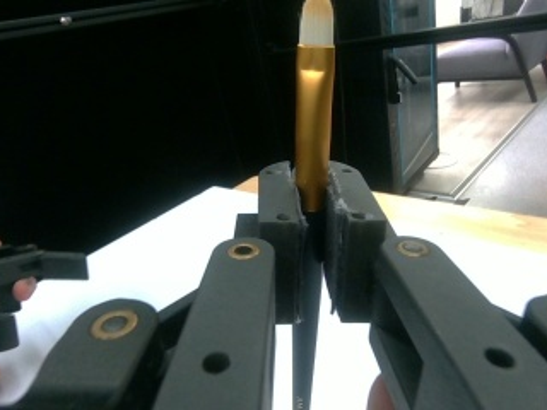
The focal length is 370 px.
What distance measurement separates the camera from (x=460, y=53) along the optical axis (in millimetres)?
2832

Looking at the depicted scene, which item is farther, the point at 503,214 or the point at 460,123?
the point at 460,123

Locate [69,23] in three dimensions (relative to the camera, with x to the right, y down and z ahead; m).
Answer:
(-0.564, -0.503, 1.027)

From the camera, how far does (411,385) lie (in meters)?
0.069

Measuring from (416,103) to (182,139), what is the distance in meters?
1.170

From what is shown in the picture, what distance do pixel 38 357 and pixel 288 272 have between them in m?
0.383

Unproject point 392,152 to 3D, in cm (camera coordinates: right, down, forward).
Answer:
(49.4, -21.7, 153.5)

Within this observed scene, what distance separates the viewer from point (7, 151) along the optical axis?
3.198 feet

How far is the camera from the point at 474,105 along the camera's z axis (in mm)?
2991

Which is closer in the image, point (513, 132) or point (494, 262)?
point (494, 262)

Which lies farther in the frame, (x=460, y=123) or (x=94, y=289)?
(x=460, y=123)

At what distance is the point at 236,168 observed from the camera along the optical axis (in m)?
1.566

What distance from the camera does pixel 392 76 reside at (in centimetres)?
144.3

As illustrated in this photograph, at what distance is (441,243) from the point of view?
38.4cm

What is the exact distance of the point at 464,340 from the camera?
0.174 ft

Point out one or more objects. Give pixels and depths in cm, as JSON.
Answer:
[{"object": "brush", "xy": [315, 120], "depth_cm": 9.8}]

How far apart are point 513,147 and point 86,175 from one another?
2218 mm

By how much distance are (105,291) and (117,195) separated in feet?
2.720
